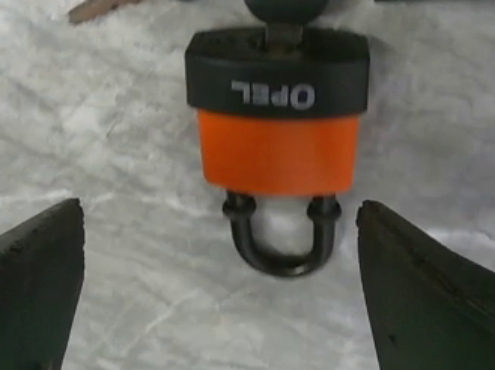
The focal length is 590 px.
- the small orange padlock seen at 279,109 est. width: 0.041 m.
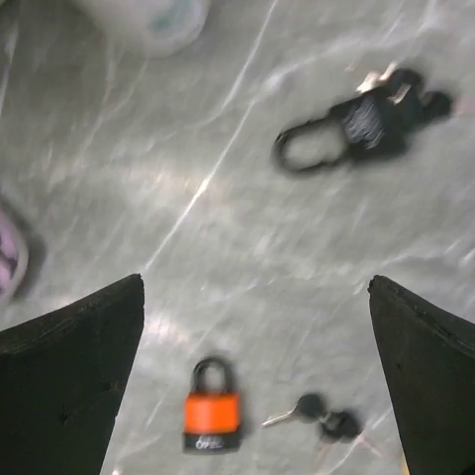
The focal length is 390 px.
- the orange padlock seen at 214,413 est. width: 0.043 m.
